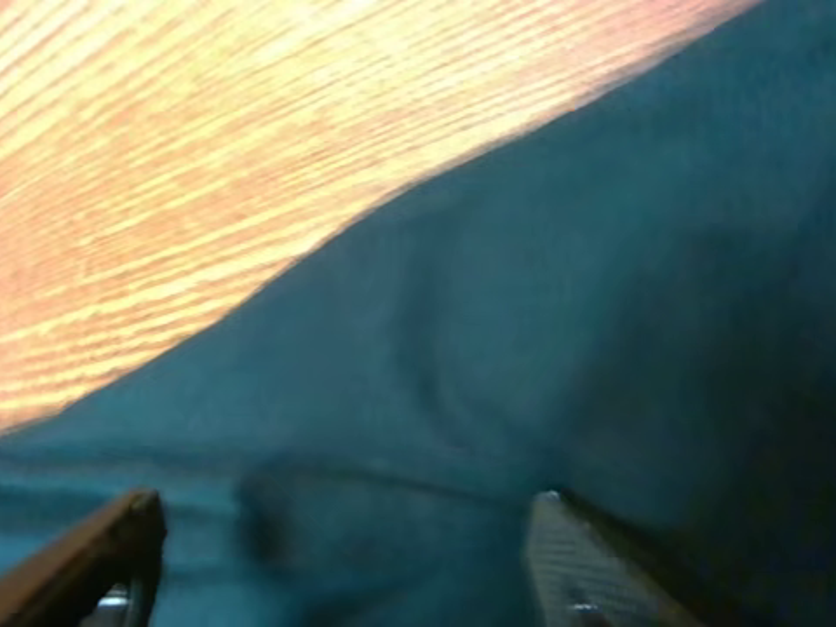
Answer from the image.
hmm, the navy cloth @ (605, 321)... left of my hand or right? Should be right.
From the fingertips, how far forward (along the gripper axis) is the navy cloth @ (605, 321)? Approximately 1.6 cm.
